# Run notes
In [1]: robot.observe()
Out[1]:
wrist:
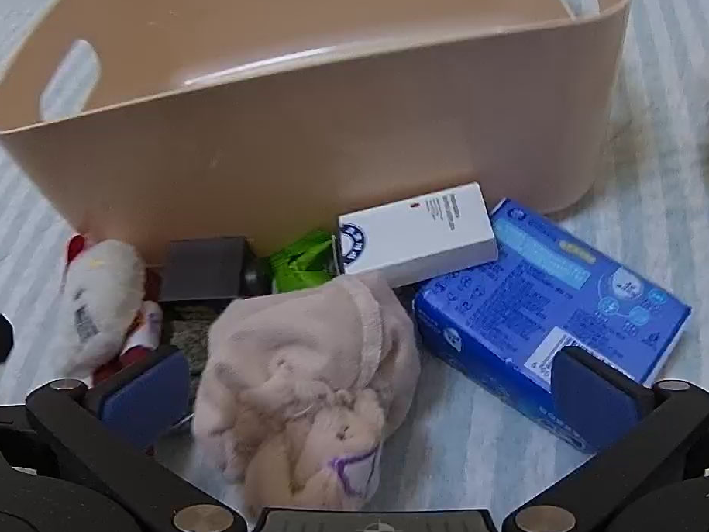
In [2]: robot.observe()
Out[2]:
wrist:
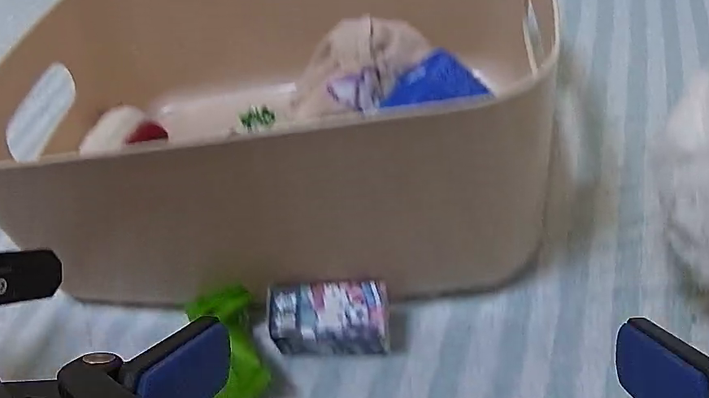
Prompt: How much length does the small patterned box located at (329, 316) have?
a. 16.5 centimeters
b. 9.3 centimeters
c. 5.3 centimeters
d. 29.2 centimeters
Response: c

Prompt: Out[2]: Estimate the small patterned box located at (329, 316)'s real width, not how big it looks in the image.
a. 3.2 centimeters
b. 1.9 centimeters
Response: a

